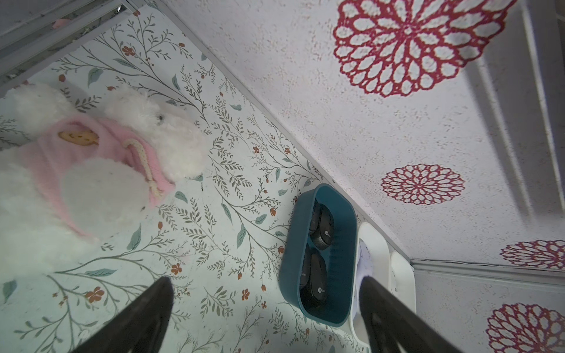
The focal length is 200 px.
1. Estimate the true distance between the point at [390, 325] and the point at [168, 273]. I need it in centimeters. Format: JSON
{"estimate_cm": 28.6}
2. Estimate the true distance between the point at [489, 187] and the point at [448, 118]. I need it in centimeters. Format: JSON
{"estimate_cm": 22.3}
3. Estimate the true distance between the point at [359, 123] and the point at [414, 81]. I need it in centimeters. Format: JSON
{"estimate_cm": 12.2}
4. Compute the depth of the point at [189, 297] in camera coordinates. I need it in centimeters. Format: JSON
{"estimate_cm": 28.7}
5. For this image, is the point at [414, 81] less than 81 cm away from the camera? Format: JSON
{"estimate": true}
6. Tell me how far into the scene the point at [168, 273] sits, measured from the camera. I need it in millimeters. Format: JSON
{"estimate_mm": 279}
